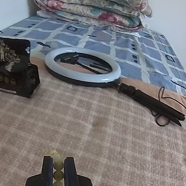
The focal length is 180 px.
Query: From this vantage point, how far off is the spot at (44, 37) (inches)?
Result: 31.1 inches.
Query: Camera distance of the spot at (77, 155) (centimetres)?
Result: 31.7 centimetres.
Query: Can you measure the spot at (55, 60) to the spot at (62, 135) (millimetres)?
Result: 319 millimetres.
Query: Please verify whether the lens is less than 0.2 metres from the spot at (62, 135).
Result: No.
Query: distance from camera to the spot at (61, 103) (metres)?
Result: 0.422 metres.
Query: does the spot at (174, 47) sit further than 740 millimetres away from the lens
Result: Yes.
